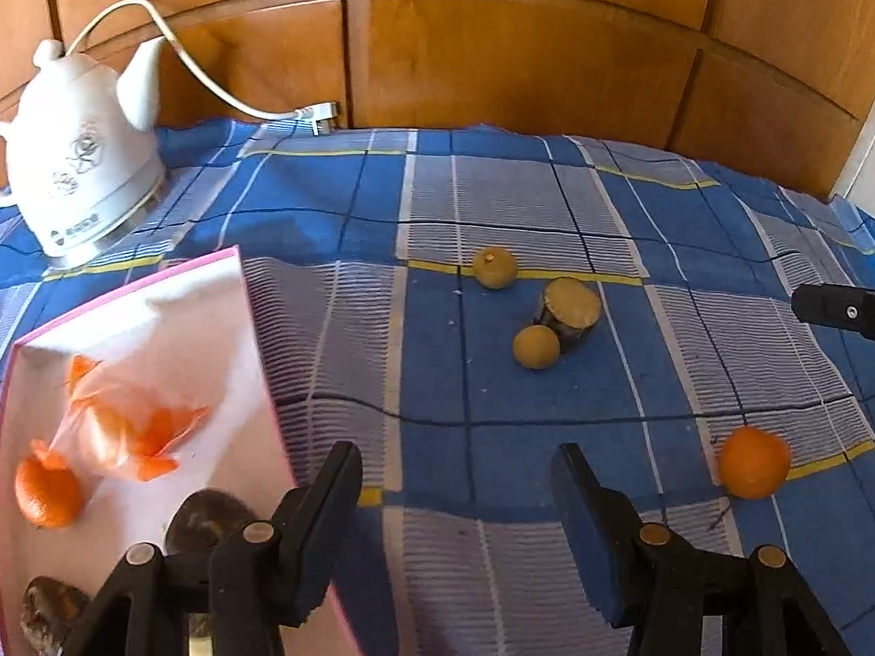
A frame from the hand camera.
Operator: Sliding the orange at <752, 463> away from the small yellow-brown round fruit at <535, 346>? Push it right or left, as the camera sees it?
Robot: right
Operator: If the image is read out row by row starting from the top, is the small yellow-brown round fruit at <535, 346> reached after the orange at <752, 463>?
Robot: no
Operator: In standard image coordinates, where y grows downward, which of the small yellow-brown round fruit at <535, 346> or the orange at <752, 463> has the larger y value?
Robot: the orange
